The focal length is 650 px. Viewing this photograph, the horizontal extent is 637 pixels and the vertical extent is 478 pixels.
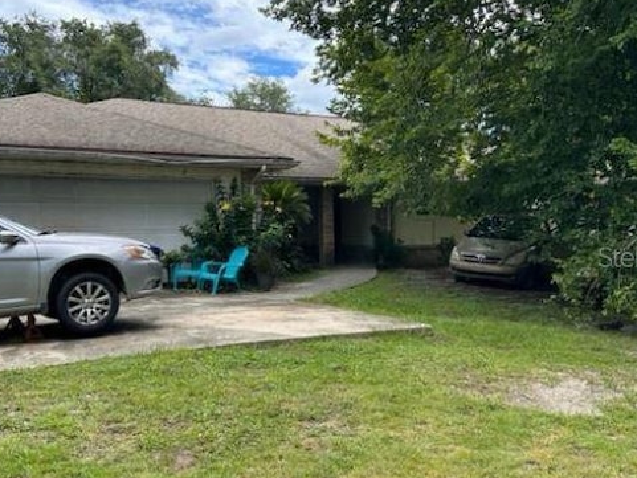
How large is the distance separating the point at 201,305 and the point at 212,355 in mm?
3917

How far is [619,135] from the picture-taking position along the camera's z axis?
958 centimetres

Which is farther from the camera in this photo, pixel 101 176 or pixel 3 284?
pixel 101 176

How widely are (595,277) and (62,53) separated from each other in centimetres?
3002

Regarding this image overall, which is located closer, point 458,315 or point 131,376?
point 131,376

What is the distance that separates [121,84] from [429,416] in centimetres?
3131

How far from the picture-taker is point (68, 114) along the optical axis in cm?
1321

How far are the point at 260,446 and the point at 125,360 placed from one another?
7.67 feet

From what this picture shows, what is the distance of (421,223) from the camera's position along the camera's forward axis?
61.5 ft

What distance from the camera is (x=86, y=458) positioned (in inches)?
146

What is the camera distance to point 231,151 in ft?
42.6

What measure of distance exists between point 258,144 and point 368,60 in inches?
193

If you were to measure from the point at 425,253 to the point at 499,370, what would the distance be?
12.8 meters

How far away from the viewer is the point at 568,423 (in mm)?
4584

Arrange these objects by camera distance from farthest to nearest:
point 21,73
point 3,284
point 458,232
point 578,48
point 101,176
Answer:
point 21,73 > point 458,232 > point 101,176 > point 578,48 > point 3,284

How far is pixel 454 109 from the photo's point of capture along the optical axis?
10.2 m

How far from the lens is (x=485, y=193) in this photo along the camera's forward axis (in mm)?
11284

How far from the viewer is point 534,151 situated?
31.4ft

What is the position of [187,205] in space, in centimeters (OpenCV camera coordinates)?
(-261, -66, 1291)

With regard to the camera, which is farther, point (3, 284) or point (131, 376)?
point (3, 284)

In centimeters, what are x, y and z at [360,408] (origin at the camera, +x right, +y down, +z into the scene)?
(30, 122, 468)

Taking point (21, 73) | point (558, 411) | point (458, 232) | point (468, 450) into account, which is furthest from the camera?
point (21, 73)

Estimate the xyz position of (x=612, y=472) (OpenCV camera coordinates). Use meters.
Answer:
(1.67, 1.33, 3.74)
